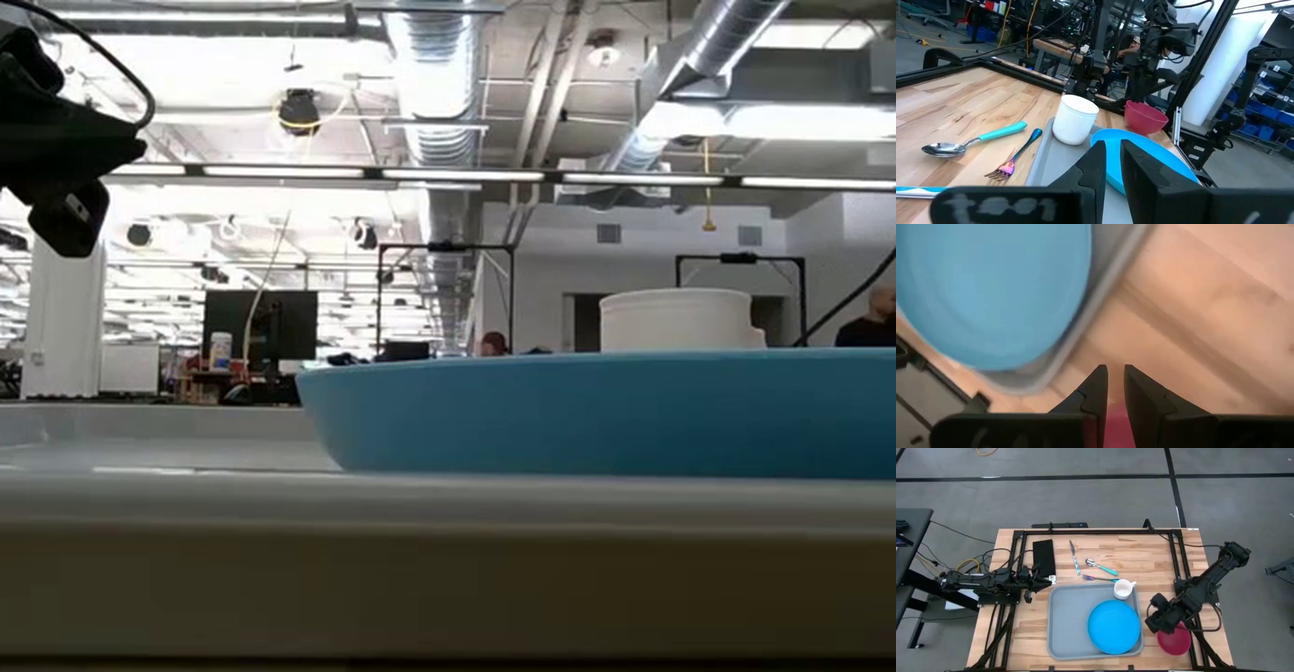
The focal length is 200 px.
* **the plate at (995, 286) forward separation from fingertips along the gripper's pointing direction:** 147 mm.
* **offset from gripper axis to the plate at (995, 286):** 129 mm left / 28 mm up.
